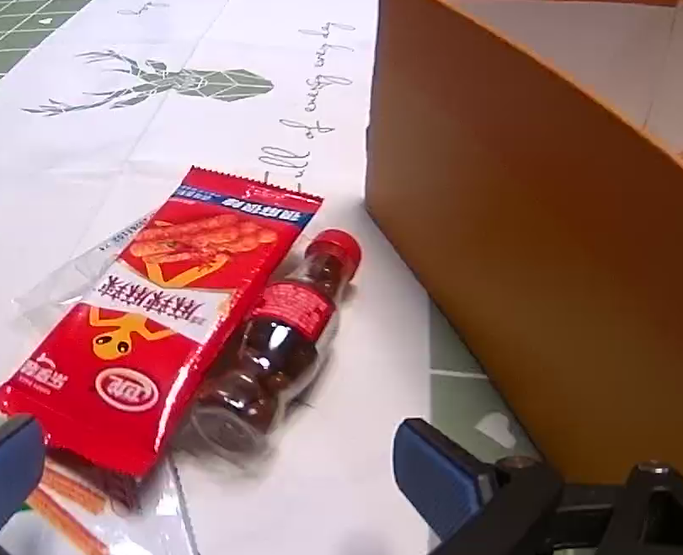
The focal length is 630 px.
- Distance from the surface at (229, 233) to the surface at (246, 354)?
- 5.6cm.
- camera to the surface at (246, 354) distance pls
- 20.1cm.
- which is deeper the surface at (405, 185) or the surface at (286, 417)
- The surface at (405, 185).
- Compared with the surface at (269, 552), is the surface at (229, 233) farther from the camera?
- Yep.
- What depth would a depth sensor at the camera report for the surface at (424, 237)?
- 25.9cm.
